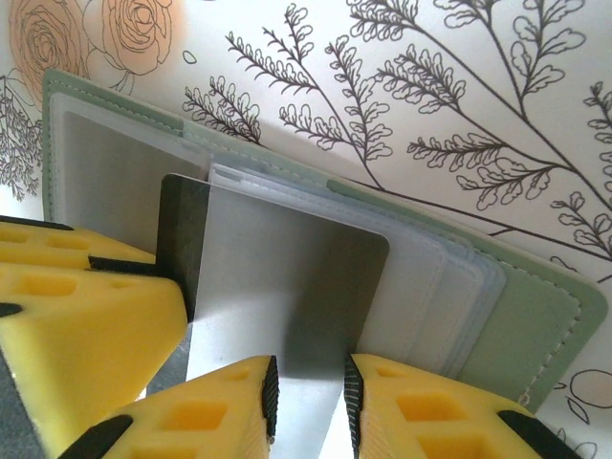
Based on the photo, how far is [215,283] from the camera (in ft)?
0.312

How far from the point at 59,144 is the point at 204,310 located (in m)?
0.071

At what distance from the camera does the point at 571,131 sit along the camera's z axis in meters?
0.064

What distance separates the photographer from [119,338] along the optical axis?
2.98 inches

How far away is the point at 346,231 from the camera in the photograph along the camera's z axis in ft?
0.269

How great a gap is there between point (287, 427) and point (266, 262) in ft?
0.170

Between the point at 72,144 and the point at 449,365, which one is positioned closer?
the point at 449,365

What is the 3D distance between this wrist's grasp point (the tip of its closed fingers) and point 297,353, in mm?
6

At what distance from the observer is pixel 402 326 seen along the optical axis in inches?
3.32

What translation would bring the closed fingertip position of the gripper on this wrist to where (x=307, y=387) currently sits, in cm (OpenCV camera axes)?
(-0.2, 0.6, 0.5)

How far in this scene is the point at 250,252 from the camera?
0.090m

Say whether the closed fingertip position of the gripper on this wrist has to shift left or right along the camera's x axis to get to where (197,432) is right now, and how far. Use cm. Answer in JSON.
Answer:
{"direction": "left", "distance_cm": 1.9}

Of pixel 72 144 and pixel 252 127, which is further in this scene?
pixel 72 144

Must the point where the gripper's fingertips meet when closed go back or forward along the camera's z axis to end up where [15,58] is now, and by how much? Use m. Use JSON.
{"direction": "forward", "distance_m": 0.033}

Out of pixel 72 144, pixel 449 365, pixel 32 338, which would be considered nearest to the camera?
pixel 32 338

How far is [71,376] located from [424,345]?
0.232 feet

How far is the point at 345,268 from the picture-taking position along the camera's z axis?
8.4 cm

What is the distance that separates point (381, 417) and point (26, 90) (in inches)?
5.99

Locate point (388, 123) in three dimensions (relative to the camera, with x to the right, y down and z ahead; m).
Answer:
(0.017, -0.022, 0.078)

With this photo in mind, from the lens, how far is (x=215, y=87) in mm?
94

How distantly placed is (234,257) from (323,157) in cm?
3.2

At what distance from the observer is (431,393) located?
0.231 ft

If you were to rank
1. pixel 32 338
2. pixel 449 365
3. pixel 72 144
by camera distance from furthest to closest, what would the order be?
pixel 72 144, pixel 449 365, pixel 32 338

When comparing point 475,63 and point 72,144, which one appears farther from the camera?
point 72,144

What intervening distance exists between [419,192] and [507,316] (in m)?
0.031

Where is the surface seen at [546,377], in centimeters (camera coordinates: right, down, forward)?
(5.0, 3.1, 7.7)

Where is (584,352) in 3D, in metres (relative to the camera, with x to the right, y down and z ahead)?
(0.055, 0.024, 0.073)
